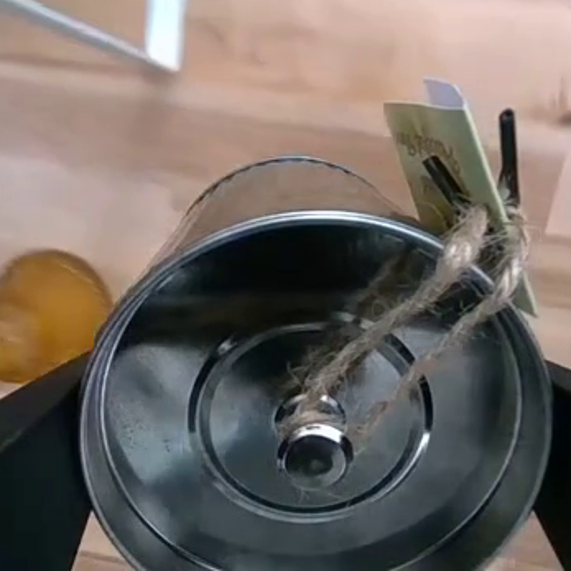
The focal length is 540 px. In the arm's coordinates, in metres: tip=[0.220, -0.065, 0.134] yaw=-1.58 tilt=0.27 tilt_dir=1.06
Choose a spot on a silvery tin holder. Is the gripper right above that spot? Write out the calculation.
Silvery tin holder: pixel (239, 489)
Spot straight below the gripper: (314, 367)
Error right in the picture: about -0.010 m
Error up in the picture: about -0.014 m
Picture right, in the arm's axes = (cos(yaw), sin(yaw)) = (cos(-1.58), sin(-1.58)) = (-0.009, -1.000)
Picture up, in the arm's axes = (-sin(yaw), cos(yaw)) = (1.000, -0.009)
Move = error right * picture right + error up * picture up = -0.010 * (-0.009, -1.000) + (-0.014) * (1.000, -0.009) = (-0.014, 0.010) m
Target = tip + move = (0.220, -0.065) + (-0.014, 0.010) = (0.206, -0.055) m
Length of the move = sqrt((-0.014)^2 + 0.010^2) = 0.017 m
Lined up (within 0.02 m)? 0.017 < 0.02, so yes
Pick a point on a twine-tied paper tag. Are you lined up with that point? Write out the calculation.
Twine-tied paper tag: pixel (451, 143)
Spot straight below the gripper: (314, 367)
Error right in the picture: about 0.023 m
Error up in the picture: about 0.044 m
Picture right, in the arm's axes = (cos(yaw), sin(yaw)) = (cos(-1.58), sin(-1.58)) = (-0.009, -1.000)
Picture up, in the arm's axes = (-sin(yaw), cos(yaw)) = (1.000, -0.009)
Move = error right * picture right + error up * picture up = 0.023 * (-0.009, -1.000) + 0.044 * (1.000, -0.009) = (0.044, -0.023) m
Target = tip + move = (0.220, -0.065) + (0.044, -0.023) = (0.264, -0.088) m
Length of the move = sqrt(0.044^2 + (-0.023)^2) = 0.050 m
Lined up (within 0.02 m)? 0.050 >= 0.02, so no
